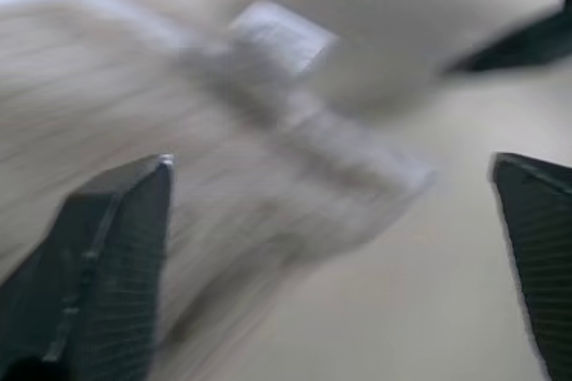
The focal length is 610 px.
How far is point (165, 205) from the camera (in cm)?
10.2
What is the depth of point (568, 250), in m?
0.078
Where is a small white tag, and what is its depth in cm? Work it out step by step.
Pixel: (295, 40)
Edge pixels: (246, 9), (317, 57)
Span in pixels = √((317 − 246)² + (57 − 9)²) = 86 px
Actual span ≈ 3.5 cm
Distance from the camera = focal length × actual span / span in pixels = 610 × 3.5 / 86 = 24.8 cm
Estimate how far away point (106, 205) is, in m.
0.075
